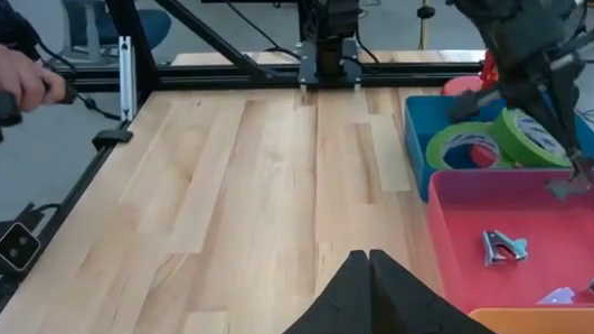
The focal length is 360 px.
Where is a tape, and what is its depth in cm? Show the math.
Location: (527, 141)
Endpoints: (496, 117), (557, 166)
Apparent size = √((557 - 496)² + (166 - 117)²) = 78 px
Actual size ≈ 10.2 cm
Depth = focal length · actual size / apparent size = 360 · 10.2 / 78 = 47.1 cm
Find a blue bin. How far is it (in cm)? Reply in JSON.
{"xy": [424, 117], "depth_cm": 58.4}
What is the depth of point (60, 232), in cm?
46.4
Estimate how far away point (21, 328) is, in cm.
36.9
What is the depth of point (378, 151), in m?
0.580
